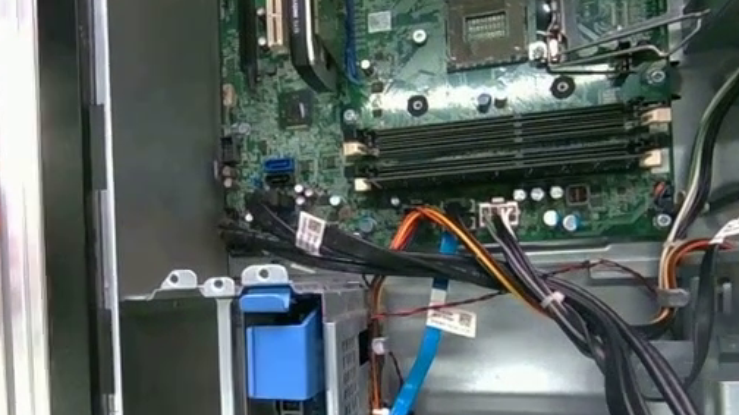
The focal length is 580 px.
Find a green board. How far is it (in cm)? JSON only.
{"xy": [401, 10], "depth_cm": 33.3}
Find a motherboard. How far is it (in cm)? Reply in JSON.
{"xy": [475, 71], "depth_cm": 31.9}
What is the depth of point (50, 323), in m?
0.218
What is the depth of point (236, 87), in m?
0.364
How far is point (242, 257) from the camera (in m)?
0.367
